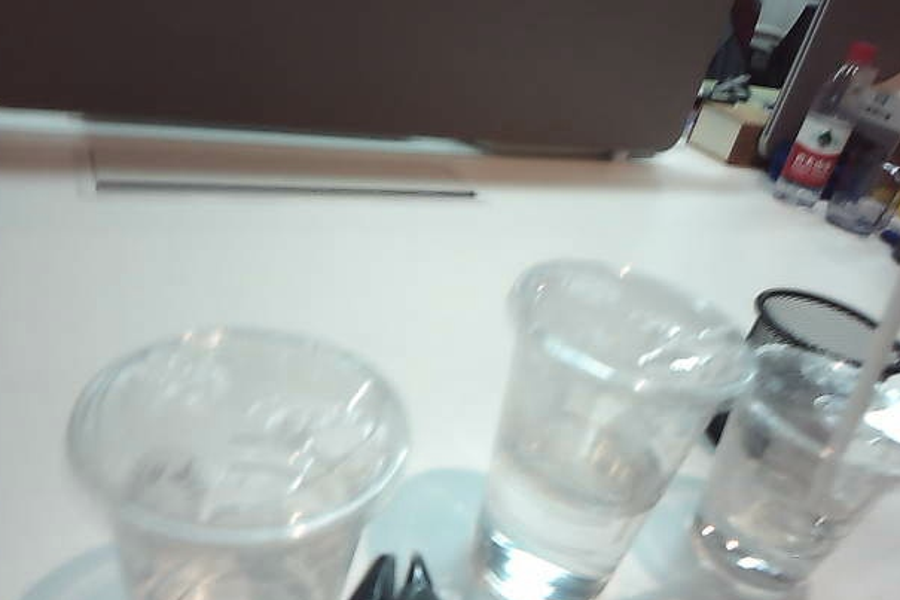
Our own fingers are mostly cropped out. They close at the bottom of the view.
end effector approach offset of the cup at 237,451:
3.3 inches
the cup at 237,451 left or right of hand:
Left
